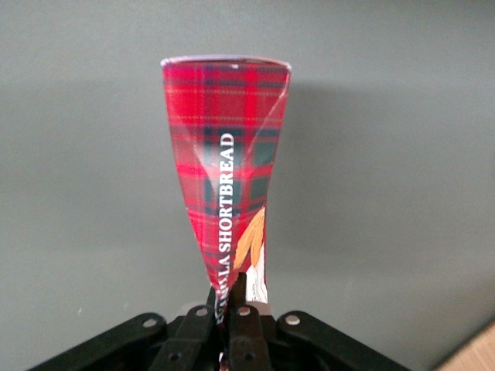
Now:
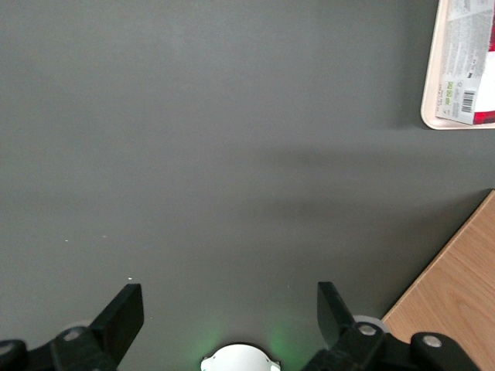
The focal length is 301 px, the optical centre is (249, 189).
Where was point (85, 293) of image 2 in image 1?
hidden
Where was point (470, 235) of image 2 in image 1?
out of view
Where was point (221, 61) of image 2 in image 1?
hidden
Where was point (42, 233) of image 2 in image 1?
[51, 304]
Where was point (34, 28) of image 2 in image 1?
[31, 78]
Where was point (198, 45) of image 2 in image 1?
hidden
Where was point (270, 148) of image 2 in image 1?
[328, 215]
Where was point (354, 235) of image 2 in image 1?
[412, 298]
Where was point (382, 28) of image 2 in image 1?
[483, 80]
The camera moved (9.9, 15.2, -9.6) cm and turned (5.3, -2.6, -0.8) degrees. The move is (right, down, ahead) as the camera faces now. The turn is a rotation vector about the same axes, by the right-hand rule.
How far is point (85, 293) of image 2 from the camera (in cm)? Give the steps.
Same point in image 1: hidden, so can't triangulate
Depth by eye ≈ 65.3 cm
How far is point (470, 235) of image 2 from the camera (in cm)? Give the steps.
Same point in image 1: out of view, so can't triangulate
Depth by eye ≈ 53.0 cm
